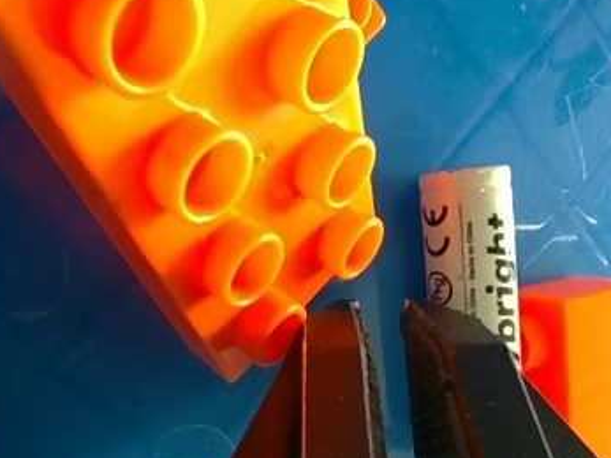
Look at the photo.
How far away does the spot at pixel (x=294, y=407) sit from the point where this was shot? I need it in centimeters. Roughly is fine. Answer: 7 centimeters.
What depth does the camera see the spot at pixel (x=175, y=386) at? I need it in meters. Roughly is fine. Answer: 0.09 meters.
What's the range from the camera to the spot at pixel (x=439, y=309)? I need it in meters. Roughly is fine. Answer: 0.10 meters.
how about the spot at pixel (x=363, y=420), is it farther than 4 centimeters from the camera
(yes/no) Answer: Yes.
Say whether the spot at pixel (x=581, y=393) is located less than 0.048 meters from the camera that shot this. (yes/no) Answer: No.
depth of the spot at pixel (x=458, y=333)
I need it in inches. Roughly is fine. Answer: 3 inches.
